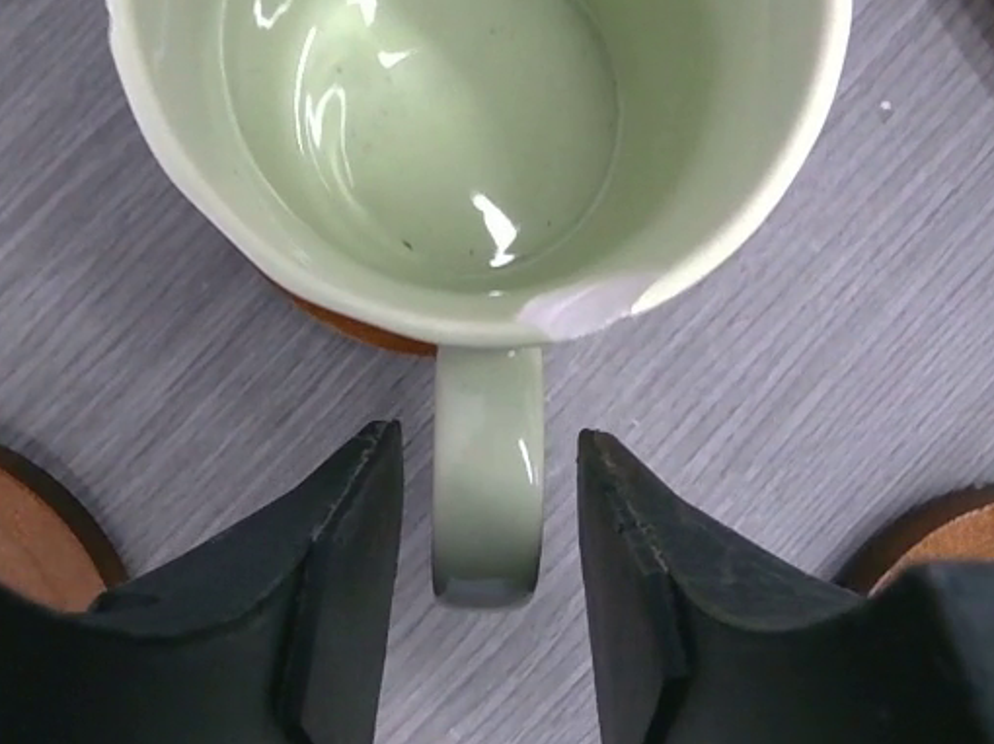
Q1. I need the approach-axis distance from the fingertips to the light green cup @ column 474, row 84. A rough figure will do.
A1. The forward distance from the fingertips along the approach axis to the light green cup @ column 474, row 84 is 0.07 meters.

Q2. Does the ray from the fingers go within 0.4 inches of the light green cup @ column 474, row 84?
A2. no

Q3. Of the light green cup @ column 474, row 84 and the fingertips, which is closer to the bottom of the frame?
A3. The fingertips are nearer the bottom of the frame than the light green cup @ column 474, row 84.

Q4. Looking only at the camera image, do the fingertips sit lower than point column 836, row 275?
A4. Yes.

